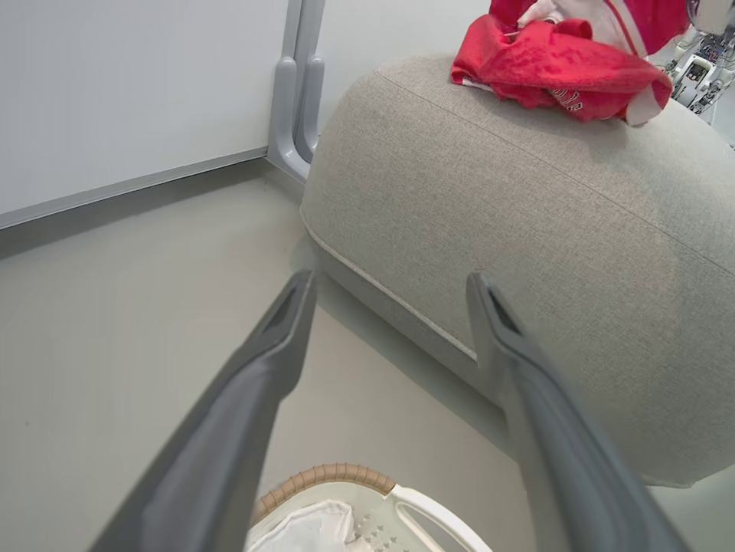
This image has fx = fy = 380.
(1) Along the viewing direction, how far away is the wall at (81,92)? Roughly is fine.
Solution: 16in.
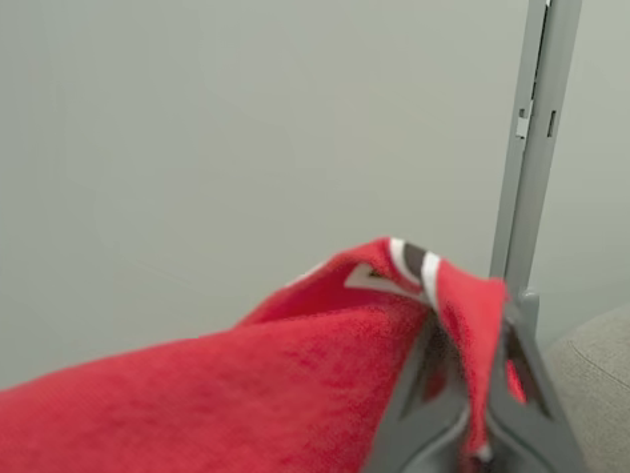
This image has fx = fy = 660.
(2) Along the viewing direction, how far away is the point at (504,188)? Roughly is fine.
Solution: 32in.
